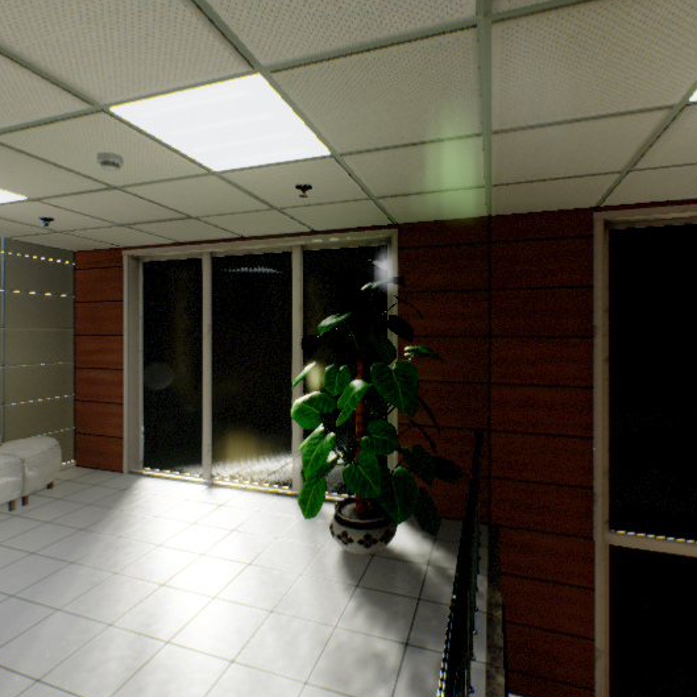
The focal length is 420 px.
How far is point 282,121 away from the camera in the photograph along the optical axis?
7.93 ft

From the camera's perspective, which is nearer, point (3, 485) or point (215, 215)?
point (215, 215)

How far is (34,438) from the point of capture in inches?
224

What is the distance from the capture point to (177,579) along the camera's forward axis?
11.8 feet

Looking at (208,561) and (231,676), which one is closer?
(231,676)

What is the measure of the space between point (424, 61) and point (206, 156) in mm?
1691

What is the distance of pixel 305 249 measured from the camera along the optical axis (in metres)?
5.33

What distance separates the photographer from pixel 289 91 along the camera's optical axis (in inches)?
83.0

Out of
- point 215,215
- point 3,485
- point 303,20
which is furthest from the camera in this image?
point 3,485

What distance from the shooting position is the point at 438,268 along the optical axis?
465cm

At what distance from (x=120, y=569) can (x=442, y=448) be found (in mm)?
3275

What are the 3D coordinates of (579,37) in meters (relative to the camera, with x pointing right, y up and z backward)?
(0.97, 1.30, -1.72)

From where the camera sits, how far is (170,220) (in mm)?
4614

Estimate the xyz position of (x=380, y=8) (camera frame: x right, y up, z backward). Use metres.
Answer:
(0.12, 1.30, -1.56)

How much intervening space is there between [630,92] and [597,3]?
2.60ft

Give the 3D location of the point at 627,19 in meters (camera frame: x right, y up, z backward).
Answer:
(1.10, 1.30, -1.62)

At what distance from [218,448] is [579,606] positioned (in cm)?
455

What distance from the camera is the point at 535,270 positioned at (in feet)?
14.2

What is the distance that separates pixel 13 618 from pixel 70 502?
2258 mm

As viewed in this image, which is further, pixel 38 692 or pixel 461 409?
pixel 461 409

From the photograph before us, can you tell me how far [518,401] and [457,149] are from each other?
8.91 feet

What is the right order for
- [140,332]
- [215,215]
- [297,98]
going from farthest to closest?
[140,332], [215,215], [297,98]

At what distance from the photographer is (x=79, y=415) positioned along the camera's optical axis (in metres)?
6.46
